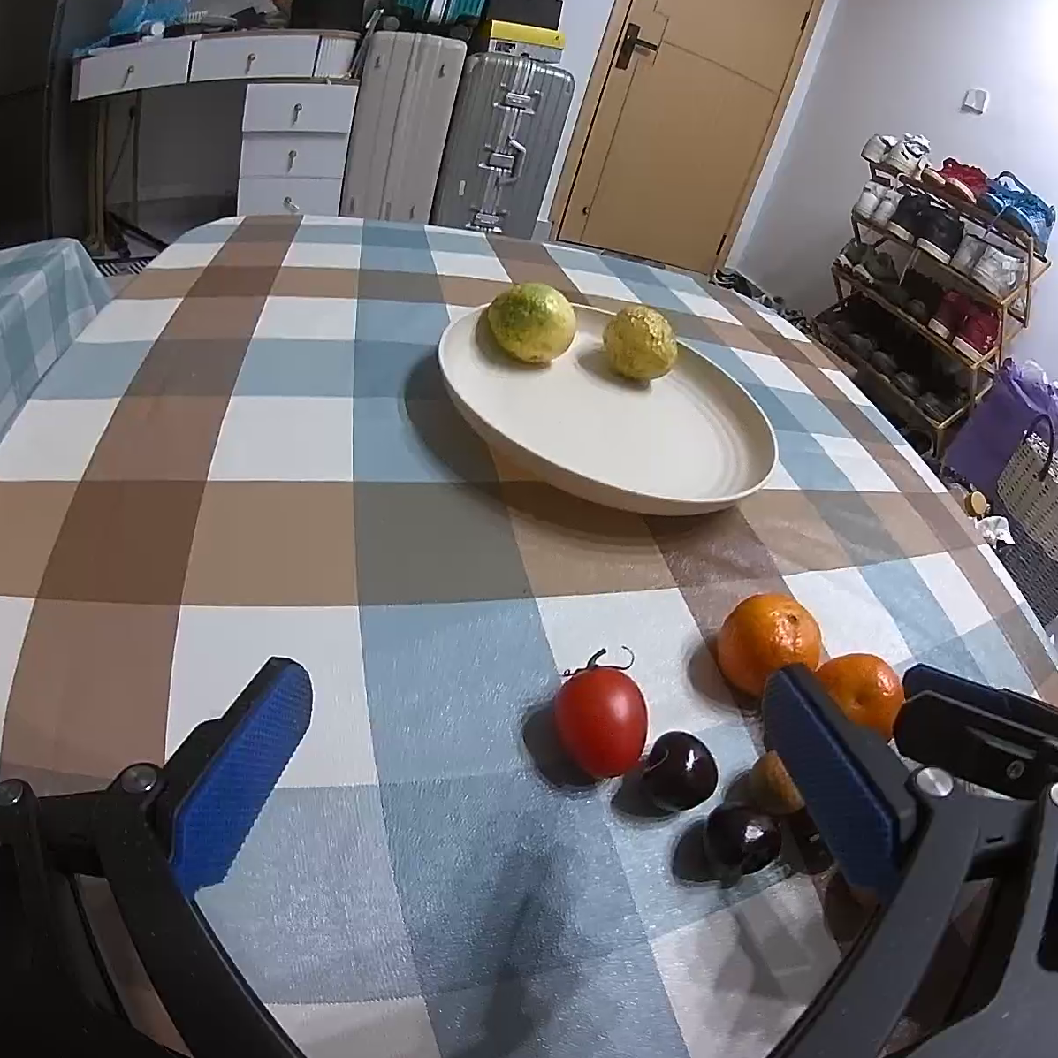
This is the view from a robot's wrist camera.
If detections are sorted by top-left-origin y in ascending order, which comes first, the red tomato at (x=602, y=715) or the green-yellow fruit at (x=533, y=320)?
Answer:
the green-yellow fruit
After a quarter turn clockwise of the image, which of the red tomato at (x=602, y=715) or the green-yellow fruit at (x=533, y=320) lies closer to the right edge?
Answer:
the green-yellow fruit
Suppose we store range-from-camera for the red tomato at (x=602, y=715) and the green-yellow fruit at (x=533, y=320). Which gets the maximum of the two ranges, the red tomato at (x=602, y=715) or the green-yellow fruit at (x=533, y=320)?
Answer:
the green-yellow fruit
Would it be correct to say the red tomato at (x=602, y=715) sits farther from the lens than the green-yellow fruit at (x=533, y=320)?
Answer:
no
